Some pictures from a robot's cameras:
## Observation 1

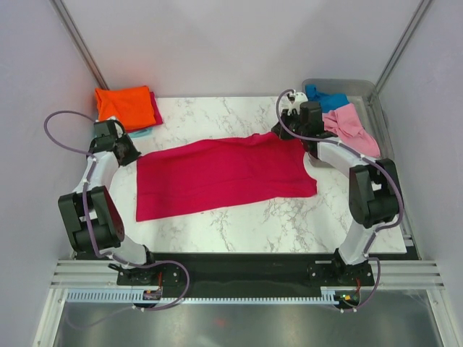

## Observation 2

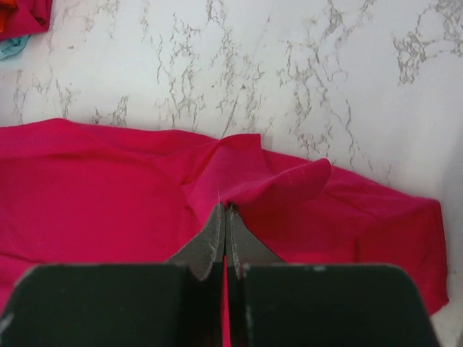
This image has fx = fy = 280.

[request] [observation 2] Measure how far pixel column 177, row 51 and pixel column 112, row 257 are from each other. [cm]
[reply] 26.0 cm.
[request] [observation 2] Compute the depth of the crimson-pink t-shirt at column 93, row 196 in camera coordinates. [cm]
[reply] 35.0 cm.
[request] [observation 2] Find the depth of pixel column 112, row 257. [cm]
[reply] 32.2 cm.
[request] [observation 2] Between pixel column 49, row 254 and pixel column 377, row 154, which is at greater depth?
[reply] Pixel column 49, row 254.
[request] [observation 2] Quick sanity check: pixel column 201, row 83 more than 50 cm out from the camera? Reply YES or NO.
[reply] NO.
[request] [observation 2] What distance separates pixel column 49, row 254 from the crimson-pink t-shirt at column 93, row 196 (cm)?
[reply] 9.6 cm.
